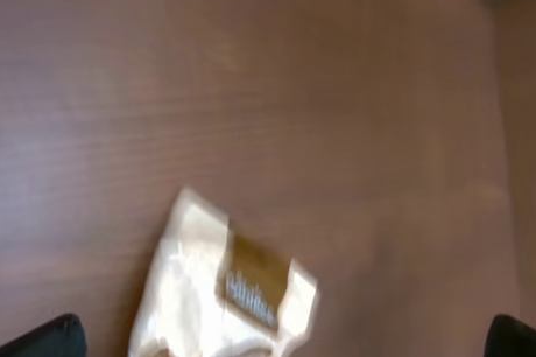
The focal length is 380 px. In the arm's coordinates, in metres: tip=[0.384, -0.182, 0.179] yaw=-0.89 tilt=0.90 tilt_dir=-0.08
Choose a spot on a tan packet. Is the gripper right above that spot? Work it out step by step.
Tan packet: pixel (224, 319)
Where the gripper would land: (77, 287)
Gap right in the picture: about 0.090 m
Gap up in the picture: about -0.024 m
Picture right, in the arm's axes = (cos(yaw), sin(yaw)) = (cos(-0.89), sin(-0.89)) = (0.629, -0.777)
Picture up, in the arm's axes = (-sin(yaw), cos(yaw)) = (0.777, 0.629)
Move = gap right * picture right + gap up * picture up = 0.090 * (0.629, -0.777) + (-0.024) * (0.777, 0.629) = (0.038, -0.085) m
Target = tip + move = (0.384, -0.182) + (0.038, -0.085) = (0.422, -0.267) m
Length of the move = sqrt(0.038^2 + (-0.085)^2) = 0.093 m
Lined up (within 0.02 m)? 0.093 >= 0.02, so no
